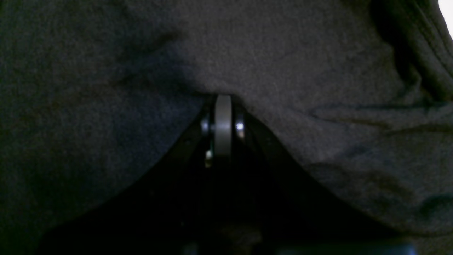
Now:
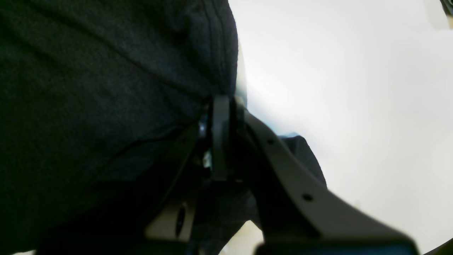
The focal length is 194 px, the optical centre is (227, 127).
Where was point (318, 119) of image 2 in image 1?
out of view
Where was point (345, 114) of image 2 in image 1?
out of view
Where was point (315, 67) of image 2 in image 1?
out of view
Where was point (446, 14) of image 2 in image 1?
out of view
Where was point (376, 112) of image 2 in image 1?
out of view
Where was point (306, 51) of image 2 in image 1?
out of view
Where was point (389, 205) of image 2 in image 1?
out of view
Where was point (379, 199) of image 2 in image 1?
out of view
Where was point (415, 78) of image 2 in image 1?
out of view
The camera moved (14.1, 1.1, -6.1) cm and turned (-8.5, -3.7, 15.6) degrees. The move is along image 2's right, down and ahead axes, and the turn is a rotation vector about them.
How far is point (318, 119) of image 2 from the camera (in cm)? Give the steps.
Match in image 1: out of view, so can't triangulate
Depth ≈ 15.8 cm
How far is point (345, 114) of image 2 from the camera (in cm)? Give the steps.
Match in image 1: out of view, so can't triangulate
Depth ≈ 15.7 cm
